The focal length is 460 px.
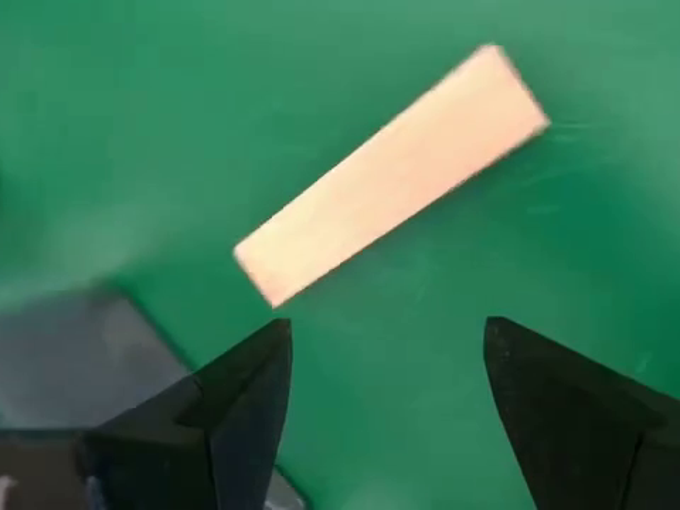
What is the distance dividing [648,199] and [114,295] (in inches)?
8.98

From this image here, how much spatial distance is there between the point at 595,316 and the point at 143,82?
19.2 centimetres

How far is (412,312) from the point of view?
0.569 feet

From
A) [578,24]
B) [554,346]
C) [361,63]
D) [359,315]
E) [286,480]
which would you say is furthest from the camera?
[286,480]

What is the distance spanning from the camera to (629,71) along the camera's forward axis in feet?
0.423

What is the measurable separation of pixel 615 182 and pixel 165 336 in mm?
201

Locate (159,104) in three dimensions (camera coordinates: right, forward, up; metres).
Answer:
(-0.074, 0.187, 0.062)

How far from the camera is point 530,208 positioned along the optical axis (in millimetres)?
149

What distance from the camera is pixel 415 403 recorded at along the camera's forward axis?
184 millimetres

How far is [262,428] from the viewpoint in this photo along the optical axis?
0.079 metres

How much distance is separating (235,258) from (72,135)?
0.096 m

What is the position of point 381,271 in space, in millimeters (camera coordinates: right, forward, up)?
(16, 173, -6)

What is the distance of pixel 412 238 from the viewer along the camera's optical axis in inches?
6.51

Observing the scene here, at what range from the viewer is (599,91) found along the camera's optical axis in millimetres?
133

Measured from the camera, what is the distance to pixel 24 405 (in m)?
0.168

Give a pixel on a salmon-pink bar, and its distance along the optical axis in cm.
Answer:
[390, 174], 14.3 cm

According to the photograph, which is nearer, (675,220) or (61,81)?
(675,220)

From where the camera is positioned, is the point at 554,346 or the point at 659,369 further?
the point at 659,369
